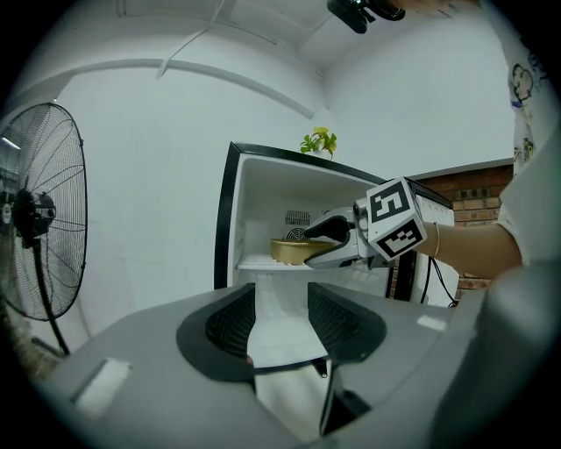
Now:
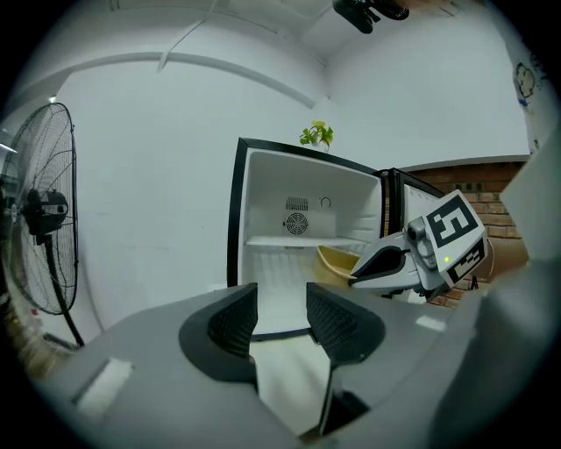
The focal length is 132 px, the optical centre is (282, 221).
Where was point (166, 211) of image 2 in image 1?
[158, 223]
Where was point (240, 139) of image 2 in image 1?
[232, 144]
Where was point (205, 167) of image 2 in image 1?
[200, 178]
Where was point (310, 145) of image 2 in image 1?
[312, 152]
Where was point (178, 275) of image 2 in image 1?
[169, 292]
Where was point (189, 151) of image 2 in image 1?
[184, 160]
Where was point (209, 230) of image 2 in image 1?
[202, 245]
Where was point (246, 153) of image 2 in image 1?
[239, 159]
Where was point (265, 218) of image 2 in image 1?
[261, 234]
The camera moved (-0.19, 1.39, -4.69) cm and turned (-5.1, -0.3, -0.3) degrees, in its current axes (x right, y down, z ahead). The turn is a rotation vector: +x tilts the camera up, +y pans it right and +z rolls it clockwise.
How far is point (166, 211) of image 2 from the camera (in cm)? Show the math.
Match in image 1: (158, 223)
Lens distortion: too large to triangulate
Depth: about 54.0 cm
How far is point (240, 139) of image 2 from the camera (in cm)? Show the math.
Match in image 1: (232, 144)
Lens distortion: too large to triangulate
Depth: about 23.9 cm
